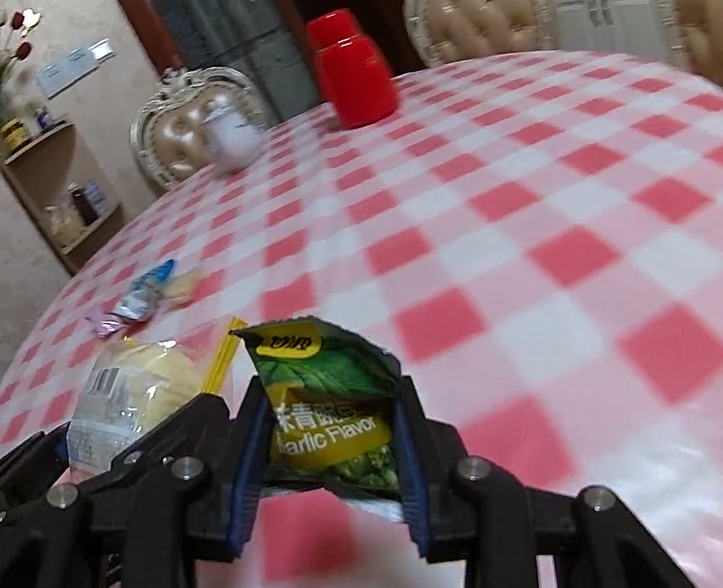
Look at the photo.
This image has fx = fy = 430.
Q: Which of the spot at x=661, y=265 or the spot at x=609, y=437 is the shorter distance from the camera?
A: the spot at x=609, y=437
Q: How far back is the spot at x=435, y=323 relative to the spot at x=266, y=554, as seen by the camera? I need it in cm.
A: 8.5 centimetres
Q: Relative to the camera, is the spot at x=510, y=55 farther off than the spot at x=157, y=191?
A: nope
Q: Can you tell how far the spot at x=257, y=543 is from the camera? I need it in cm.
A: 20.3 centimetres
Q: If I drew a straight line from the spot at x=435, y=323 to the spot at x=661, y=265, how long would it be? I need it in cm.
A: 16.0 centimetres
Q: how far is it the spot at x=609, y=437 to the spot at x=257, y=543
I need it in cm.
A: 19.0 centimetres
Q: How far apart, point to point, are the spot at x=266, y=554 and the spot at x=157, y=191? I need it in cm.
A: 154.7 centimetres
